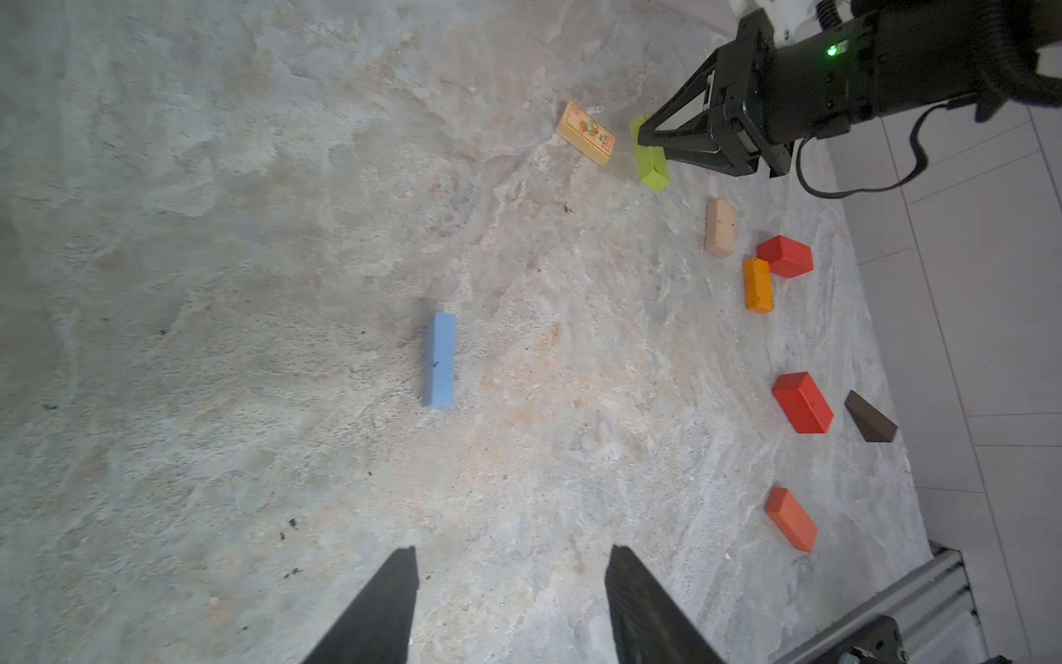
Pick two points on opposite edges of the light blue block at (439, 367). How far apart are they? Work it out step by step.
True size: about 6.2 cm
Edge pixels: (438, 408), (441, 312)
Size in the image = sqrt((441 - 438)^2 + (408 - 312)^2) = 96 px
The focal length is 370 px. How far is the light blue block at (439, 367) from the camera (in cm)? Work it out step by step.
Depth = focal length * true size / size in the image = 370 * 6.2 / 96 = 23.9 cm
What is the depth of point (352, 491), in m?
0.245
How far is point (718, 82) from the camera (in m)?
0.268
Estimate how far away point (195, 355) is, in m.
0.225
